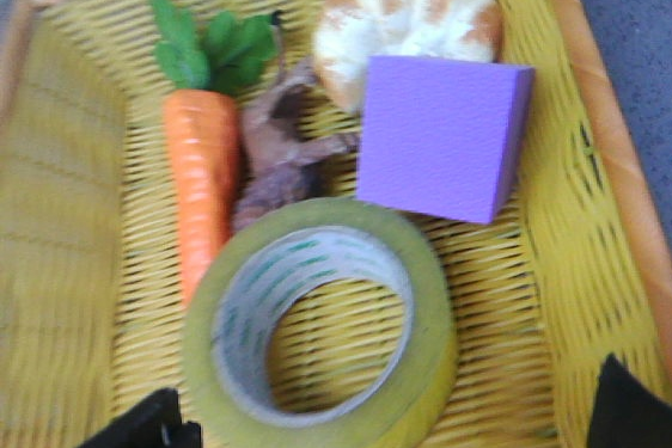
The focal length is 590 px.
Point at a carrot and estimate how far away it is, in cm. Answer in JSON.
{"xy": [201, 172], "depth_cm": 29.8}
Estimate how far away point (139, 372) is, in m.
0.300
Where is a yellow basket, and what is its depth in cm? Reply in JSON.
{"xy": [598, 196], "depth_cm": 22.3}
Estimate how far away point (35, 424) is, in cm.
27.0
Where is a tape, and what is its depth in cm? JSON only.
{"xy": [321, 333], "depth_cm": 28.9}
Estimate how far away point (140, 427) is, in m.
0.096
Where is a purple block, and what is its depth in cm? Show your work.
Pixel: (443, 136)
Opposite edges: (436, 217), (451, 60)
Size in the image = √((451 − 436)² + (217 − 60)²) = 158 px
True size ≈ 6.1 cm
Distance = focal length × true size ÷ size in the image = 590 × 6.1 ÷ 158 = 22.8 cm
